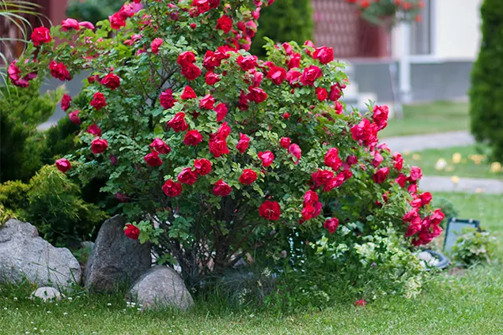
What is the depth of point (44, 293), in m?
9.492
